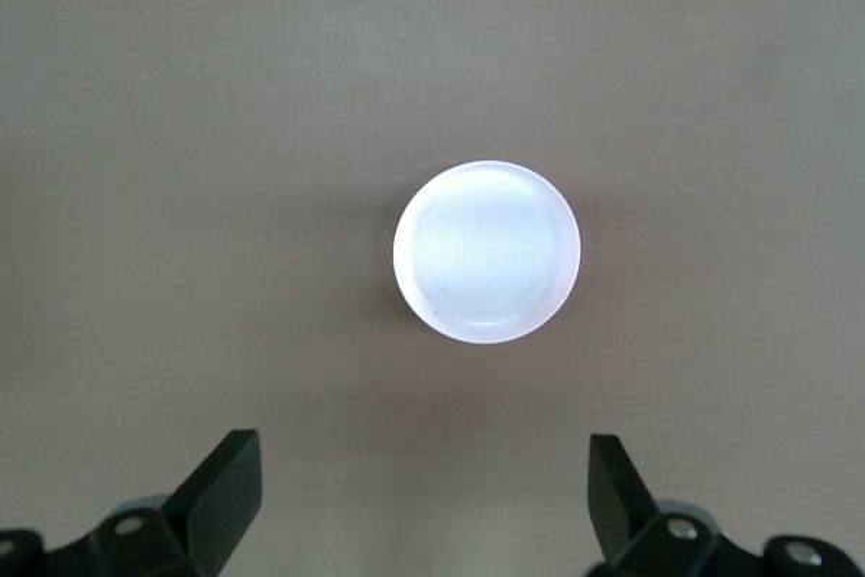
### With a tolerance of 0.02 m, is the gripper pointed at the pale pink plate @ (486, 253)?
no

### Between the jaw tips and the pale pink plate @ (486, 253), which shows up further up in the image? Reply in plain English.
The pale pink plate @ (486, 253) is further up in the image.

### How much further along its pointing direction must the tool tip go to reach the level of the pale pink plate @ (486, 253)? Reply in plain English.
Along where the gripper points, the separation between its tips and the pale pink plate @ (486, 253) is 40.6 cm.

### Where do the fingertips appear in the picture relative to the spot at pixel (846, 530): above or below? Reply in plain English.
In the picture, the fingertips are above the spot at pixel (846, 530).

